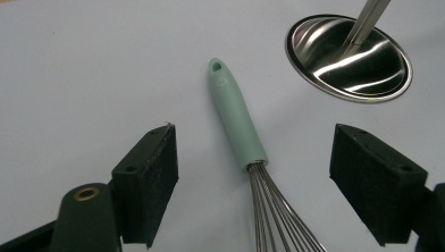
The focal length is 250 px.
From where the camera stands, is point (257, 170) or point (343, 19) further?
point (343, 19)

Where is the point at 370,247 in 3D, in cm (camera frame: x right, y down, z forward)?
(10.7, 8.8, 17.4)

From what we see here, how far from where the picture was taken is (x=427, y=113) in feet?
0.810

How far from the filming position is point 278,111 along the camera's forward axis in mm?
236

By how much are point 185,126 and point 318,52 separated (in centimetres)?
17.5

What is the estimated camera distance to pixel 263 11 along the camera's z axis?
1.063 feet

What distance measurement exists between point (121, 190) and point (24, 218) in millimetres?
156

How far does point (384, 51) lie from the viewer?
0.284 metres

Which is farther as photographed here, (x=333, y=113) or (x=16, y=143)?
(x=333, y=113)

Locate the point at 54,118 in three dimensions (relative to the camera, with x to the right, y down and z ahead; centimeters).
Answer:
(-14.7, -0.6, 21.5)

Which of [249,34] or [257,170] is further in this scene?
[249,34]

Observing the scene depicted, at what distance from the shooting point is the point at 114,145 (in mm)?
205

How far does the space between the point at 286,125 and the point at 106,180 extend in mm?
159

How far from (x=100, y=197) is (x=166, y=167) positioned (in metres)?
0.026

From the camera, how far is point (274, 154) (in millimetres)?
210

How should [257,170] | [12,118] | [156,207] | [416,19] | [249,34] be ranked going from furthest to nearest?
1. [416,19]
2. [249,34]
3. [12,118]
4. [257,170]
5. [156,207]

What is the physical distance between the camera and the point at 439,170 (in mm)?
212

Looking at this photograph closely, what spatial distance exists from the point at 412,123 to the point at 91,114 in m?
0.306

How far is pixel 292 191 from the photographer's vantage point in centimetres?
19.4

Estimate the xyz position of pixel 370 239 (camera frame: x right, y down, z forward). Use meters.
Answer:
(0.110, 0.084, 0.178)

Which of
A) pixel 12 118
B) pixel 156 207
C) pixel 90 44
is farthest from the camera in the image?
pixel 90 44

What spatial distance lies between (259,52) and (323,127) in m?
0.112

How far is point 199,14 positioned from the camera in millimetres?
312
